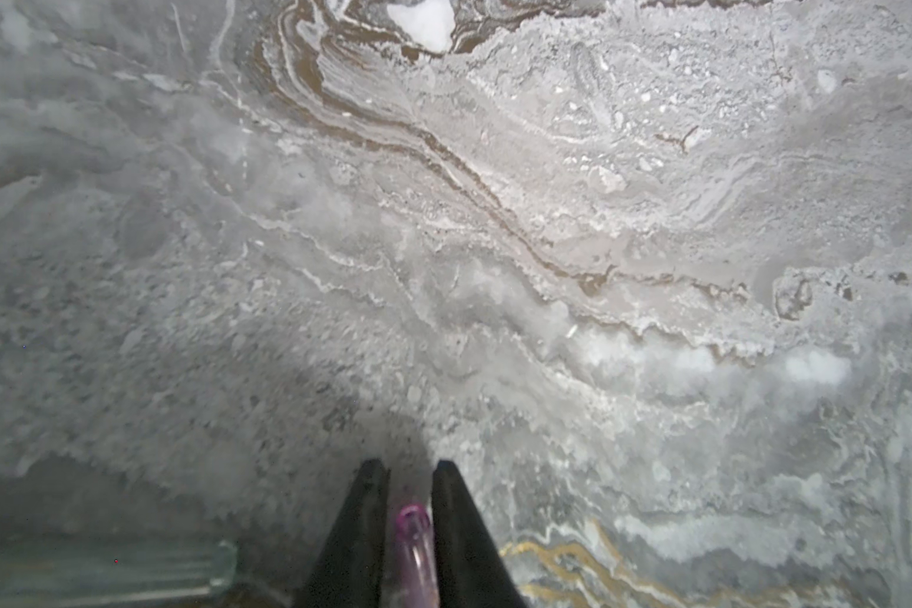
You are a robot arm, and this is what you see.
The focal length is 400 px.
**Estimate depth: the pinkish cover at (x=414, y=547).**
95 mm

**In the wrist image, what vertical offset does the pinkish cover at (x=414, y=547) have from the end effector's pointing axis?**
11 mm down

